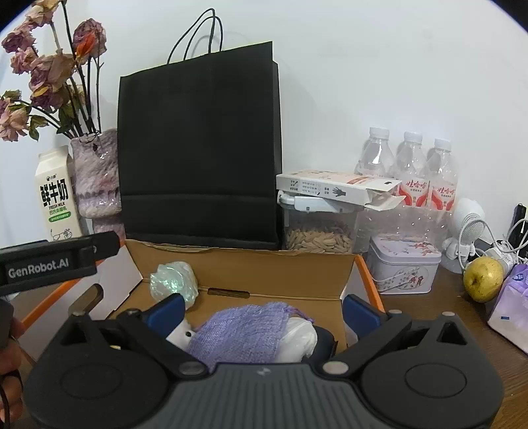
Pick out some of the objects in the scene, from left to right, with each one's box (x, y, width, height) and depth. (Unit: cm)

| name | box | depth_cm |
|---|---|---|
| flower vase | [71, 128, 54, 111] | 33.7 |
| open cardboard box | [110, 240, 273, 111] | 30.3 |
| black paper bag | [118, 42, 165, 207] | 30.0 |
| crumpled plastic wrap | [150, 261, 48, 48] | 26.4 |
| crumpled plastic wrap | [274, 317, 43, 46] | 15.8 |
| white cardboard box | [276, 170, 128, 41] | 26.0 |
| clear plastic food container | [278, 191, 85, 62] | 33.4 |
| crumpled plastic wrap | [353, 204, 99, 50] | 35.0 |
| clear plastic bottle | [355, 127, 39, 50] | 34.7 |
| clear plastic bottle | [389, 132, 40, 75] | 34.6 |
| clear plastic bottle | [425, 139, 33, 72] | 32.7 |
| white handheld fan | [442, 198, 43, 64] | 32.1 |

